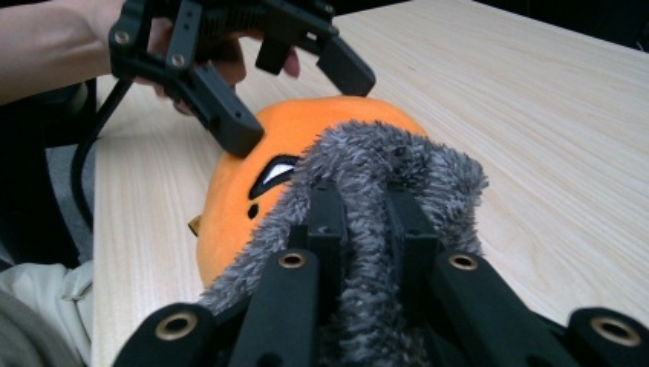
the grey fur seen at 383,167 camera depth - 11 cm.
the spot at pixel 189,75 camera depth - 15 cm.
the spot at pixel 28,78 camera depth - 25 cm.
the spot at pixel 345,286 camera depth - 8 cm.
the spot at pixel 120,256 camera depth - 21 cm.
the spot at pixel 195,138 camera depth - 31 cm.
